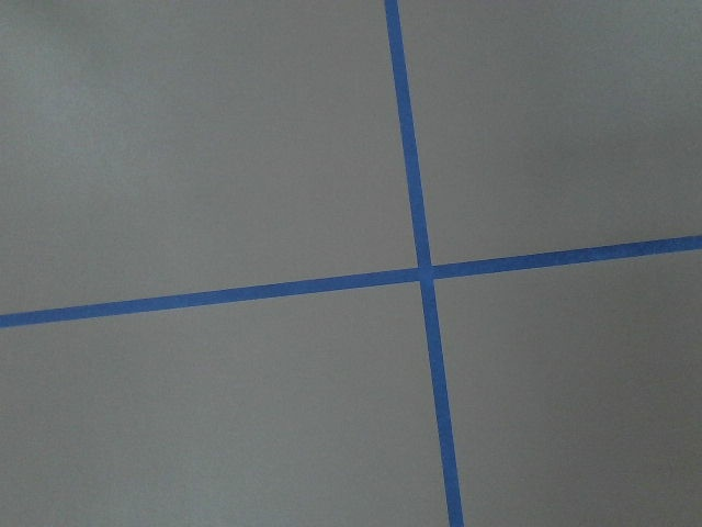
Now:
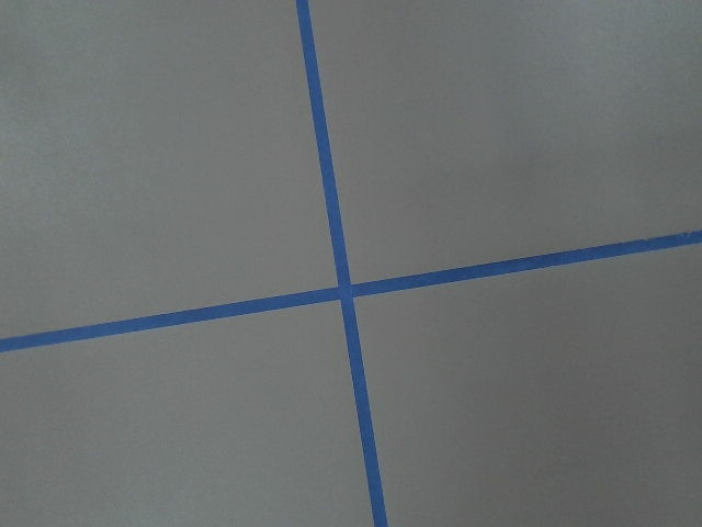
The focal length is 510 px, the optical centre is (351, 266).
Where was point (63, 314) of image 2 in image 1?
[132, 284]
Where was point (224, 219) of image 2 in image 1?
[299, 191]
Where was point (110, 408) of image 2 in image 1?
[177, 383]
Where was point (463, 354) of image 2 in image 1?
[551, 344]
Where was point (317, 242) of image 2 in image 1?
[397, 219]
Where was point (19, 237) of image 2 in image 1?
[89, 204]
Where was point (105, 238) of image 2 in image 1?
[177, 208]
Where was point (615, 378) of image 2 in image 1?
out of view
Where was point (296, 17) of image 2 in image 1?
out of view
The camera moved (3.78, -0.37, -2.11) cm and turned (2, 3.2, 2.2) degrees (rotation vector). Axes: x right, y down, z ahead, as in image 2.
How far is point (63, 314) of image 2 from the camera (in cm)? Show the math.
Match in image 1: (132, 284)
Lens distortion: small
Corrected for the turn = (132, 284) rotated by (-2, -3.2, -2.2) degrees = (98, 312)
Shift in x = 98 - 63 = 35 px
Pixels from centre = 98 - 351 = -253 px
Depth = (focal length * move right - pixels from centre * move ahead) / shift = (510 * 3.78 - (-253) * (-2.11)) / 35 = (1927.8 - 533.83) / 35 = 1393.97 / 35 = 39.8 cm
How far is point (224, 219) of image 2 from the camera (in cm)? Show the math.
Match in image 1: (299, 191)
Lens distortion: small
Corrected for the turn = (299, 191) rotated by (-2, -3.2, -2.2) degrees = (268, 211)
Shift in x = 268 - 224 = 44 px
Pixels from centre = 268 - 351 = -83 px
Depth = (focal length * move right - pixels from centre * move ahead) / shift = (510 * 3.78 - (-83) * (-2.11)) / 44 = (1927.8 - 175.13) / 44 = 1752.67 / 44 = 39.8 cm
